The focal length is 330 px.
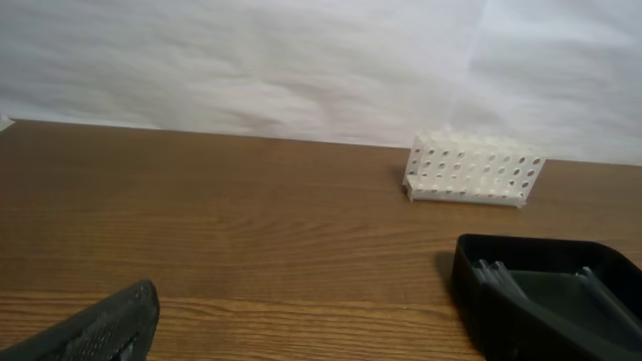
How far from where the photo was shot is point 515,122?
62.8cm

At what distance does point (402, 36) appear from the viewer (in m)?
0.542

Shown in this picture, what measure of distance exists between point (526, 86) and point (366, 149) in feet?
1.024

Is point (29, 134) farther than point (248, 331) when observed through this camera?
Yes

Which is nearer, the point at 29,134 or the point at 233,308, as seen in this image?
the point at 233,308

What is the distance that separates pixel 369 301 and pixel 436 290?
75 millimetres

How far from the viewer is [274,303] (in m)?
0.302

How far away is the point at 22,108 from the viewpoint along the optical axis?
594 mm

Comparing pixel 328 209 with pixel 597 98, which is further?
pixel 597 98

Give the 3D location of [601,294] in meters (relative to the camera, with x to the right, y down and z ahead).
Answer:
(0.302, 0.119, 0.339)

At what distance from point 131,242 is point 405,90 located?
0.493 meters

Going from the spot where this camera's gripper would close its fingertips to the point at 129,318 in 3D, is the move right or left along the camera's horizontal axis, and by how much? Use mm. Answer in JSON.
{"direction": "left", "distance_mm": 48}

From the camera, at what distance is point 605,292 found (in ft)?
1.113

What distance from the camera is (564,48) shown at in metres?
0.558

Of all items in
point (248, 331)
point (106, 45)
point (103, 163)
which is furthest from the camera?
point (106, 45)

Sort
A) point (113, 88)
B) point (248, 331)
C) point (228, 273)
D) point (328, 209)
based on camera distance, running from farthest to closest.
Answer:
point (113, 88) > point (328, 209) > point (228, 273) > point (248, 331)

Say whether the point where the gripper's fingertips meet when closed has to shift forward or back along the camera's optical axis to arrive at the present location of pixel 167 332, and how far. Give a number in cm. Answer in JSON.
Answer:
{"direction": "forward", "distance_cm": 17.0}

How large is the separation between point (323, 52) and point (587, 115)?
1.730 ft

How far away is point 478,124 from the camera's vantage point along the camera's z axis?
62.8cm

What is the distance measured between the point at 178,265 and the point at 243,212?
0.110 metres

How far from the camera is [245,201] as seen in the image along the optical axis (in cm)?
44.0

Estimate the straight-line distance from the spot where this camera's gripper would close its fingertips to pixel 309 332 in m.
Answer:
0.206

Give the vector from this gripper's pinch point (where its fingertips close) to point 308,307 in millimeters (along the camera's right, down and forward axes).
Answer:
(-6, 81, 204)

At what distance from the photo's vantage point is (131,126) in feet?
2.016

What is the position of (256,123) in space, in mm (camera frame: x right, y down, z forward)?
(-112, -110, 617)

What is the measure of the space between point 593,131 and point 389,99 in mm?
424

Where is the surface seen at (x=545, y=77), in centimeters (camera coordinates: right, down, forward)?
(41.8, -18.9, 58.4)
